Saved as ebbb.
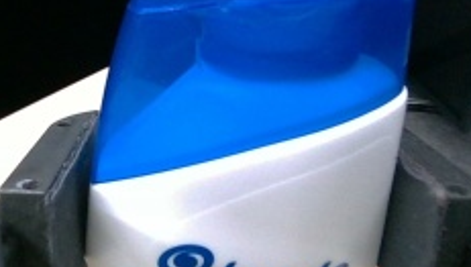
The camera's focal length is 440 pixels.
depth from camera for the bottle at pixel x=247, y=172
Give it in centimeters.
7.3 centimeters.

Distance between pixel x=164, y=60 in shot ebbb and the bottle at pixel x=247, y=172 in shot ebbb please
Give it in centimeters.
2.3 centimeters.

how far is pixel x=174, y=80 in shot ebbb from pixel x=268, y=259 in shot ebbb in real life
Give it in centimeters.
3.5 centimeters.

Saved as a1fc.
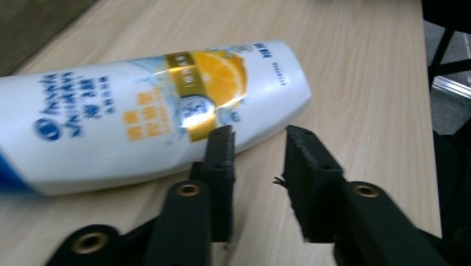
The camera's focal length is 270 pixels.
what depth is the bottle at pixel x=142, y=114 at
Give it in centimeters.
11.4 centimeters.

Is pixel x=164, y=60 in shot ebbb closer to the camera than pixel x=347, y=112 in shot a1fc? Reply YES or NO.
YES.

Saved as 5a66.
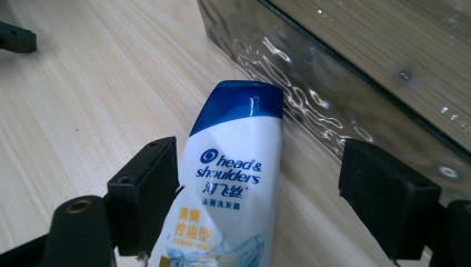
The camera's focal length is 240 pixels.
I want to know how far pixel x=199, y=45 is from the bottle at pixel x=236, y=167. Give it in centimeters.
11.4 centimeters.

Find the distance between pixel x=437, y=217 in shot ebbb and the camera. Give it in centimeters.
7.5 centimeters.

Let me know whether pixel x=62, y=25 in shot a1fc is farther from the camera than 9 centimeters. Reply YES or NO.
YES.

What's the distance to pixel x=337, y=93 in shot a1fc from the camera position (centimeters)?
18.8 centimeters.

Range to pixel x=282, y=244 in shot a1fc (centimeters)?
13.0 centimeters.

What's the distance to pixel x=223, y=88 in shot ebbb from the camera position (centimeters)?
7.3 centimeters.

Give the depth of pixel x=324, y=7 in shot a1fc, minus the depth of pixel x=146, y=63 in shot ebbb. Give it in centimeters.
16.7 centimeters.

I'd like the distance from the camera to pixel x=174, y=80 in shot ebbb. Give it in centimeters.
7.3 centimeters.

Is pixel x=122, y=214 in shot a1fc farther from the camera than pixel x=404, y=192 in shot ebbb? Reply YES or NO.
YES.

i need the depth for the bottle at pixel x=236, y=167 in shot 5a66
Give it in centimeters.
12.2 centimeters.

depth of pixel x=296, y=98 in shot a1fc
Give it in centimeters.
14.3 centimeters.

